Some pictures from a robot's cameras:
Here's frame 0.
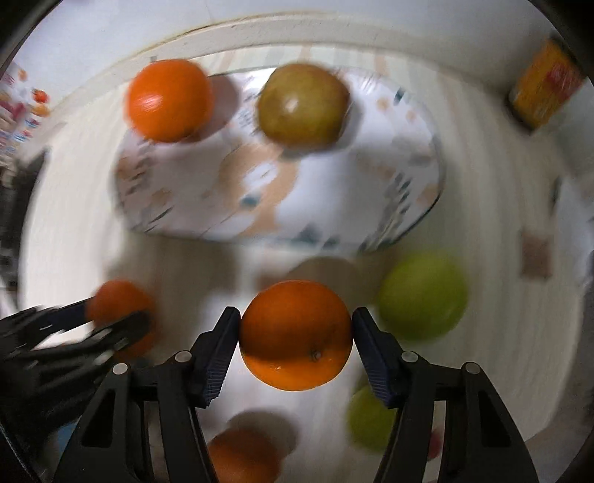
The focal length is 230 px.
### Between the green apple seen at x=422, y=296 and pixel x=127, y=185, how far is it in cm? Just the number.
24.4

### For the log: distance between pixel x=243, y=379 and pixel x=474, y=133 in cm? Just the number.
31.4

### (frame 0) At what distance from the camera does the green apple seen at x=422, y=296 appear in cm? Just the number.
10.3

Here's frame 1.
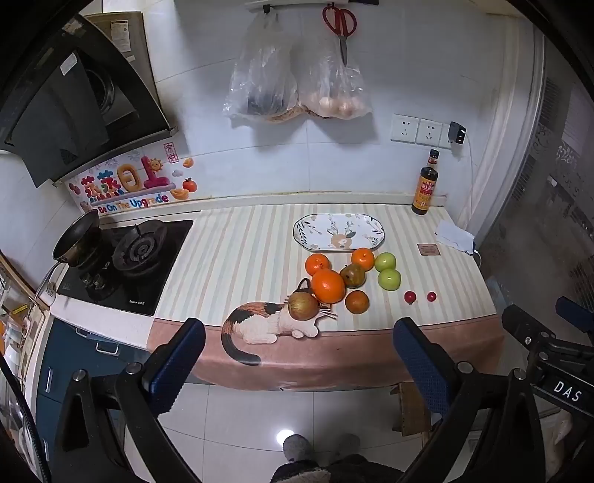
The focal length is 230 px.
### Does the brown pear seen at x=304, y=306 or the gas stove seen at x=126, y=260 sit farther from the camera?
gas stove

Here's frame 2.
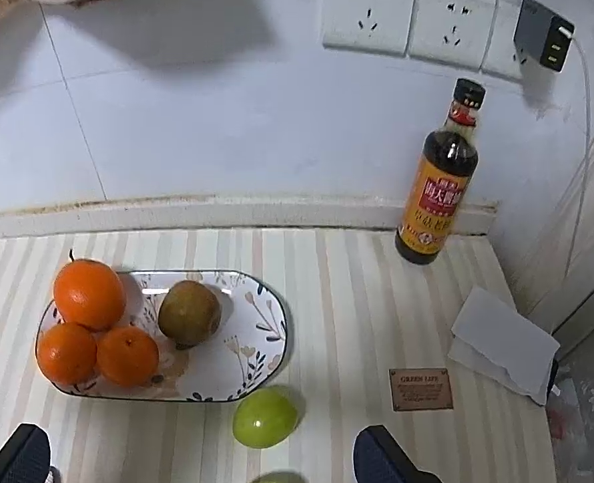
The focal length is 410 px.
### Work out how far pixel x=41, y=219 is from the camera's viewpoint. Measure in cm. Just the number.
51.2

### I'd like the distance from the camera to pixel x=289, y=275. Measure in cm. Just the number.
51.8

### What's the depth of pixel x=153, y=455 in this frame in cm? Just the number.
35.2

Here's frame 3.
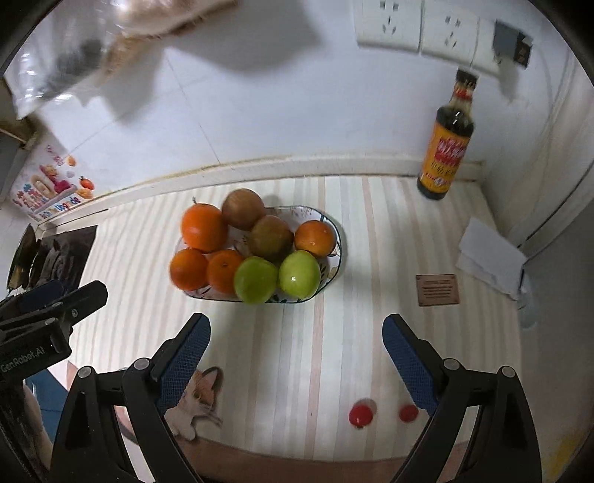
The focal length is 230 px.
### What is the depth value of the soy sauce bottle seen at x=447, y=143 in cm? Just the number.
26.3

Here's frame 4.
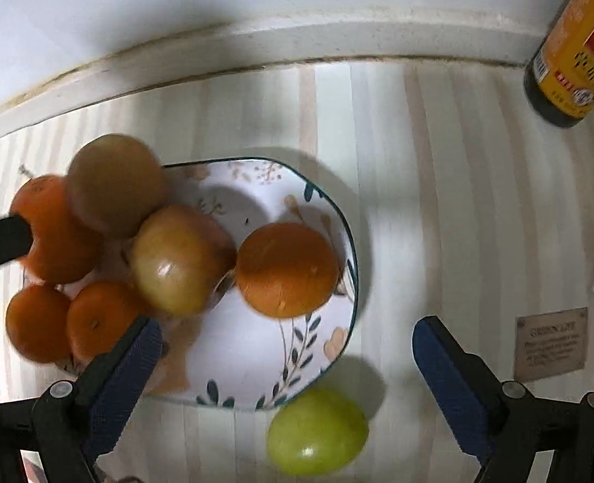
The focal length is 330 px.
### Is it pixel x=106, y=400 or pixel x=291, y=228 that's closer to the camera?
pixel x=106, y=400

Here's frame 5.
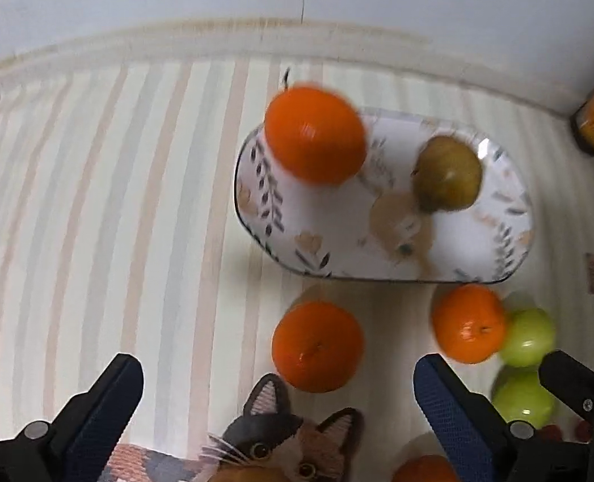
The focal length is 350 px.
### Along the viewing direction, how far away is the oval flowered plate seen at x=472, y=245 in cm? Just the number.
29.7

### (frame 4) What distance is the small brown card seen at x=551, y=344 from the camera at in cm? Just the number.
19.1

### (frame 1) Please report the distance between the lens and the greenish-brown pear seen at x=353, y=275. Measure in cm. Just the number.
54.9

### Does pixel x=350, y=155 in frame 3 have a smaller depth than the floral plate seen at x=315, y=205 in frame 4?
No.

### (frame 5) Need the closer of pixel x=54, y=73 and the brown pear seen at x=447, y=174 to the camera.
brown pear seen at x=447, y=174

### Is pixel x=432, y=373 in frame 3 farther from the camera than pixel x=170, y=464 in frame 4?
No.

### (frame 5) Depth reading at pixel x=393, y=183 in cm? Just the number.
31.2

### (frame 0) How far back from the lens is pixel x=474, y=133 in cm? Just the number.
16.0

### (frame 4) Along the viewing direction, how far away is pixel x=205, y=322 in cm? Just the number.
22.4

